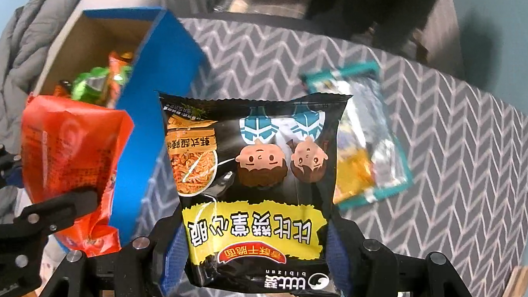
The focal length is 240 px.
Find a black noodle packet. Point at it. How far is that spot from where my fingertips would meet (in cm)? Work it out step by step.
Where the fingertips would meet: pixel (258, 204), depth ≈ 12.9 cm
Black noodle packet: pixel (254, 165), depth ≈ 9.4 cm
Ahead = object depth - fingertip depth = 9.4 - 12.9 = -3.5 cm
Right of the fingertips ≈ -0.2 cm
Down from the fingertips ≈ -2.6 cm
Total distance = √(ahead² + right² + down²) = √((-3.5)² + (-0.2)² + (-2.6)²) = 4.4 cm
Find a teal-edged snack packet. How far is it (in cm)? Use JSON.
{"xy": [373, 167], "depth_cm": 22.8}
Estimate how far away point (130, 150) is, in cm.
24.2
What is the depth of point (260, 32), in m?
0.31
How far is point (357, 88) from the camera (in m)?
0.24
